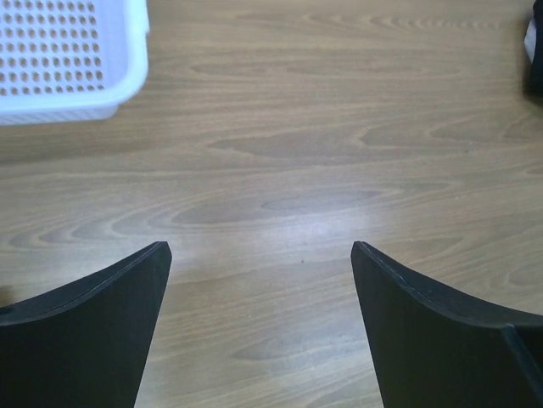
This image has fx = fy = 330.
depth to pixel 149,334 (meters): 0.126
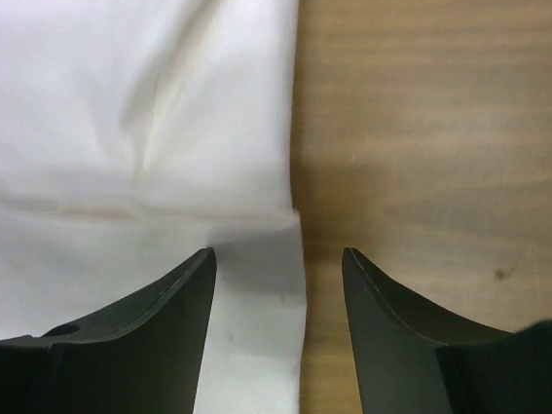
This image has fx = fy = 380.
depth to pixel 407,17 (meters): 0.160
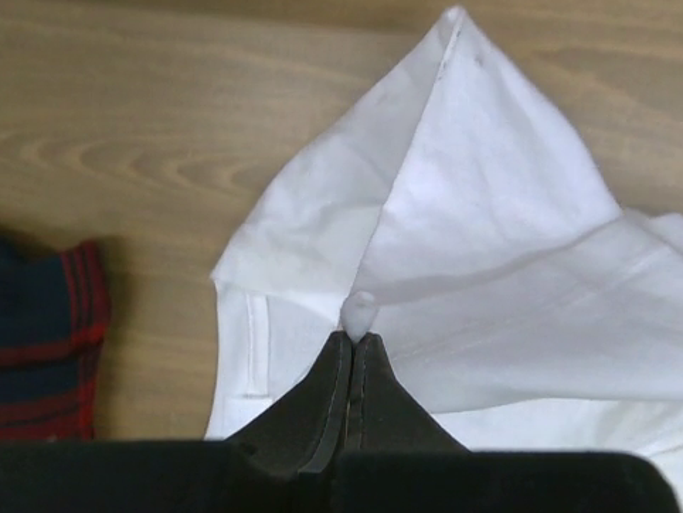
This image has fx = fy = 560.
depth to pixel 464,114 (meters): 0.253
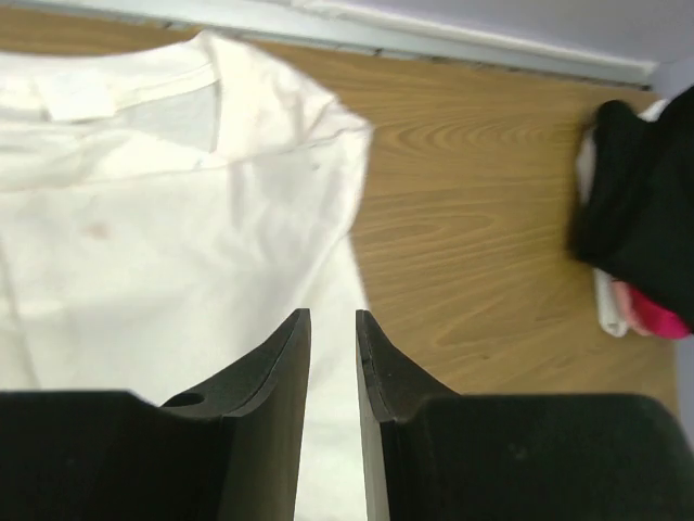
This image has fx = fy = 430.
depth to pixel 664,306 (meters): 0.436
